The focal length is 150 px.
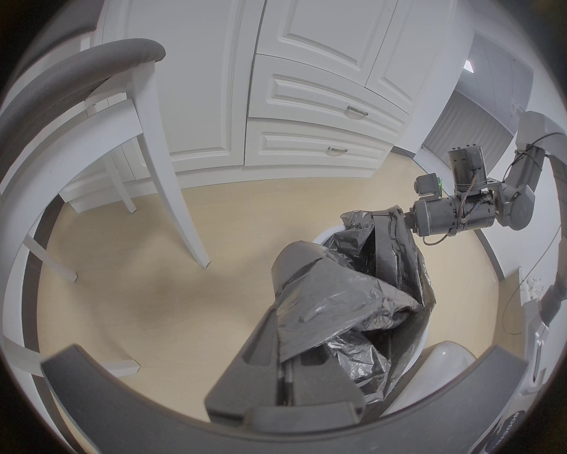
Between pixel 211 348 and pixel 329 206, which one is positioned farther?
pixel 329 206

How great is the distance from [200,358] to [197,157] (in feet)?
1.86

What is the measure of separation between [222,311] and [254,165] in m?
0.49

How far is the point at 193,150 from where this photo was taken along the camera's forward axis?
416 millimetres

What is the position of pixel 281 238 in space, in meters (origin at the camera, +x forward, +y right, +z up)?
(0.488, -0.006, -0.034)

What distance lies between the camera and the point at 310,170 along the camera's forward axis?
68.0 centimetres

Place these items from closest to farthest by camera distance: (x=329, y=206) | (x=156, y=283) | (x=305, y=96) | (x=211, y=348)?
(x=211, y=348)
(x=156, y=283)
(x=305, y=96)
(x=329, y=206)

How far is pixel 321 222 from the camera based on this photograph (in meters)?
0.56

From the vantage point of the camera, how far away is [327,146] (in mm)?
580

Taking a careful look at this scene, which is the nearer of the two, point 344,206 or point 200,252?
point 200,252

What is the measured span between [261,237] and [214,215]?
0.18m

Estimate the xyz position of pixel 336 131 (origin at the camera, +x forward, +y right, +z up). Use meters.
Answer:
(0.528, 0.210, 0.379)

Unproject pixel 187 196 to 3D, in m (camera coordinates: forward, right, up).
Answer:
(0.509, -0.360, 0.117)

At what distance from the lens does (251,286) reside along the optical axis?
38.0 centimetres

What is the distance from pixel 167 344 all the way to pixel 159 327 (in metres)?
0.05

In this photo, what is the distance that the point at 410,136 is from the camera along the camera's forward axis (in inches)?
52.50

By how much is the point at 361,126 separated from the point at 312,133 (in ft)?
0.74

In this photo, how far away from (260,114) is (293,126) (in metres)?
0.13

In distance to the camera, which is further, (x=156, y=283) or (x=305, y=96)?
(x=305, y=96)

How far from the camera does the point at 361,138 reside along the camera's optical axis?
58.3 centimetres

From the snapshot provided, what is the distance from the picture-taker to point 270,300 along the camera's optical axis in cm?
36.9

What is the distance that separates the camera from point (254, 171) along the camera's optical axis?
58.8 cm

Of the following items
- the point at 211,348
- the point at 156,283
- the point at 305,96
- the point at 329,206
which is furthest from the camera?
the point at 329,206
